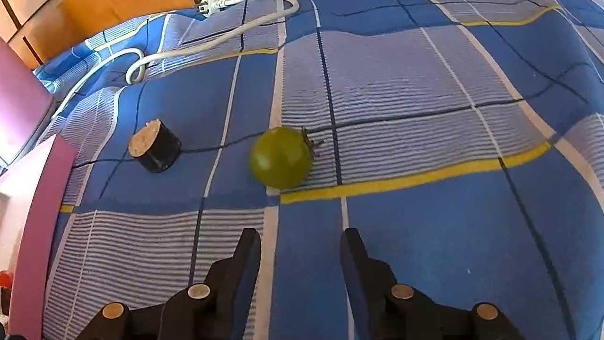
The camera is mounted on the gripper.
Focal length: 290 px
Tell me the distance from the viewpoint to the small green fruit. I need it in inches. 5.7 inches from the camera.
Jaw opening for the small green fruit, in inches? About 1.3 inches, judging by the image.
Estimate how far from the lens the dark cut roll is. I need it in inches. Roughly 7.1 inches.
